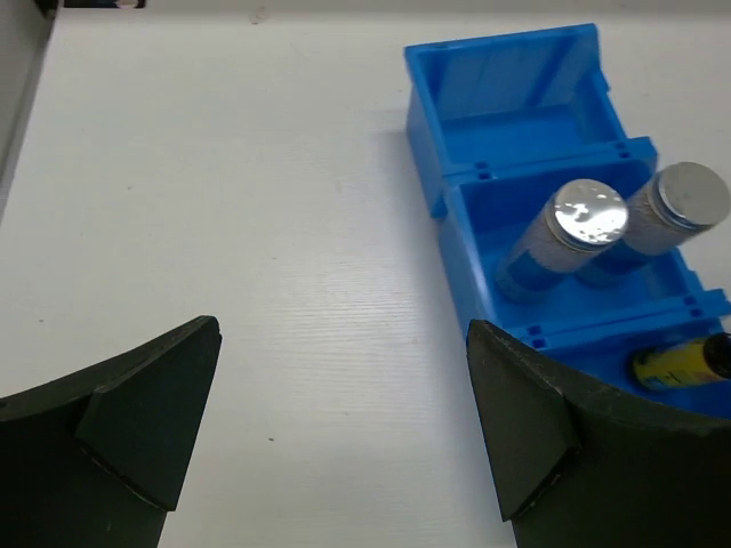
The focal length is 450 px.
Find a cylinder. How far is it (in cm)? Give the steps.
Location: (583, 219)
Endpoints: (538, 214), (579, 268)
Size in the image = sqrt((579 - 538)^2 + (268 - 214)^2) = 68 px
True size ≈ 5.6 cm
Distance from the camera = focal length * true size / size in the image = 450 * 5.6 / 68 = 37.1 cm
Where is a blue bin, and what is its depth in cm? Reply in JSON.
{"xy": [514, 119], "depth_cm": 54.8}
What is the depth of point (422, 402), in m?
0.44
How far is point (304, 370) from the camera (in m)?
0.45
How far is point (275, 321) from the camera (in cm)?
46.1
